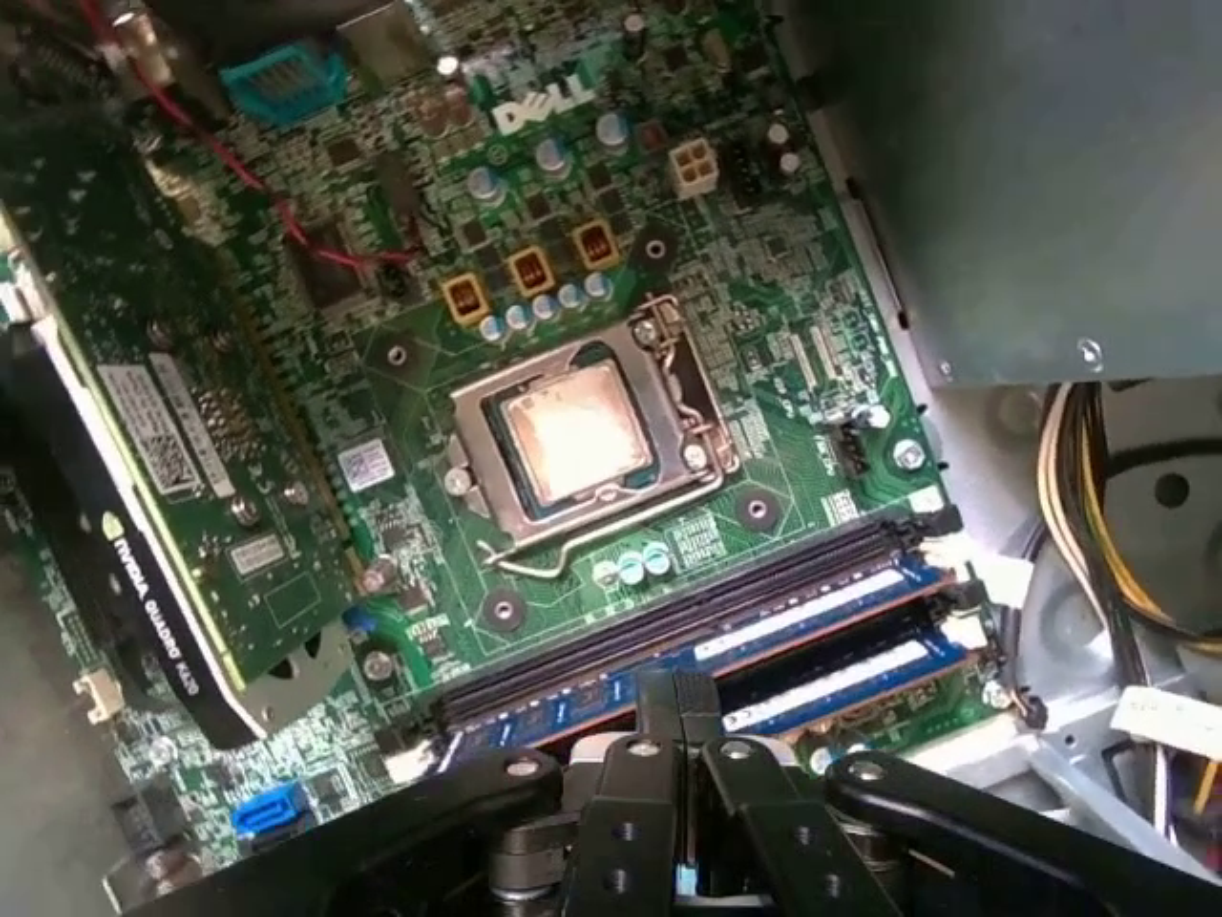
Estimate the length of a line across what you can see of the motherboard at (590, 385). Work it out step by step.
Real size ≈ 18.1 cm
Opposite edges: (110, 469), (887, 334)
Apparent size = √((887 - 110)² + (469 - 334)²) = 789 px
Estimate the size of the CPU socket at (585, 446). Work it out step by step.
Real size ≈ 7.3 cm
Opposite edges: (465, 501), (710, 390)
Apparent size = √((710 - 465)² + (501 - 390)²) = 269 px
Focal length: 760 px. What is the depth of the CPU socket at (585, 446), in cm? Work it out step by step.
Distance = focal length · real size / apparent size = 760 · 7.3 / 269 = 20.6 cm
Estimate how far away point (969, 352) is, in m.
0.182
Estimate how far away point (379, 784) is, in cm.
21.4
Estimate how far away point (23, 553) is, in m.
0.210
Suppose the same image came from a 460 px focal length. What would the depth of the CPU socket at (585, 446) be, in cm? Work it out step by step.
Distance = focal length · real size / apparent size = 460 · 7.3 / 269 = 12.5 cm
